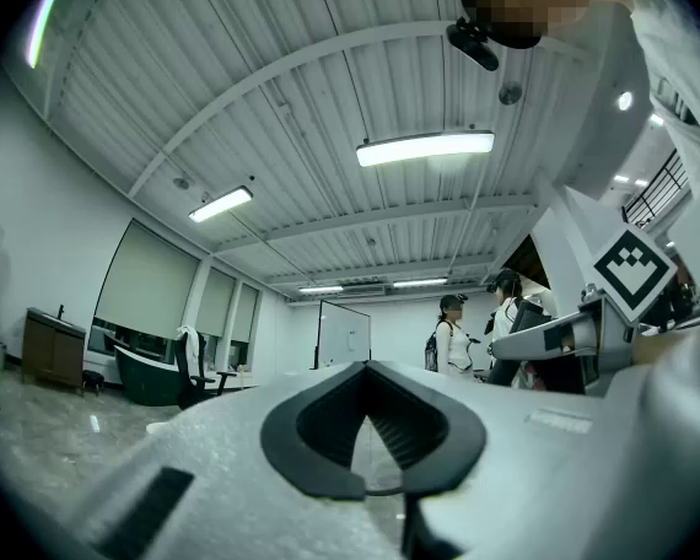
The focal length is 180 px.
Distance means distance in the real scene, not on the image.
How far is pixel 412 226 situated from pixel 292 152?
6.629 feet

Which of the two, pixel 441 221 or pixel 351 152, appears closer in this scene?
pixel 351 152

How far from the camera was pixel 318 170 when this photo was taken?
191.9 centimetres

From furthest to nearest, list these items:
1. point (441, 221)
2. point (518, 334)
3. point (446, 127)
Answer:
point (441, 221) → point (446, 127) → point (518, 334)

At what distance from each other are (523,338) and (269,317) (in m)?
5.63

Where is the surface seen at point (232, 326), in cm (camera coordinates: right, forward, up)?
(-274.1, 393.1, -108.7)

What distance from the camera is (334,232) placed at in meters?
3.04

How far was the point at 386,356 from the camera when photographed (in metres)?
4.68

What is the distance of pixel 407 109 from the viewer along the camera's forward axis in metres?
1.24

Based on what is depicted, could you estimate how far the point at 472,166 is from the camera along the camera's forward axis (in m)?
1.68

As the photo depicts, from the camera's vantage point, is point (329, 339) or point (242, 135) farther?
point (329, 339)

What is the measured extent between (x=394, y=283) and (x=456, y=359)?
2.83m

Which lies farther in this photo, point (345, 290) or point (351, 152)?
point (345, 290)

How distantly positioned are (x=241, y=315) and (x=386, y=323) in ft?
12.55

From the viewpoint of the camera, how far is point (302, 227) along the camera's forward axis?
9.182 ft

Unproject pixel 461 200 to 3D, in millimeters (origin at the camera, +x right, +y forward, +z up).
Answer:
(1495, 2138, 1070)

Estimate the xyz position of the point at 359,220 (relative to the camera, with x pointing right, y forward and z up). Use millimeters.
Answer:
(125, 2513, 835)

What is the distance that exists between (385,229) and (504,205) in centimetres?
179.5

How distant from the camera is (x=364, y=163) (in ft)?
4.90

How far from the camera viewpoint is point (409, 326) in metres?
4.79

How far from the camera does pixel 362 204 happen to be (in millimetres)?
2425

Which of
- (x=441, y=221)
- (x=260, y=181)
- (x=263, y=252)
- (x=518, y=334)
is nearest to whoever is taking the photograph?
(x=518, y=334)

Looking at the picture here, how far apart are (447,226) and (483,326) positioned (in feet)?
10.66
